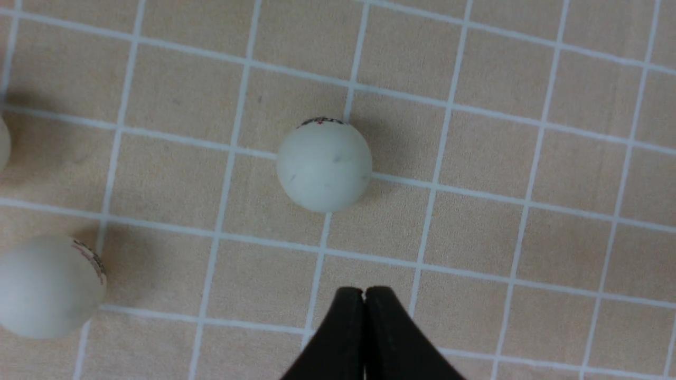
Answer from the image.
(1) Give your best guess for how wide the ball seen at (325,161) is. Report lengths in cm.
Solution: 3.8 centimetres
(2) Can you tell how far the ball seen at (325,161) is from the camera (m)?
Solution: 0.183 metres
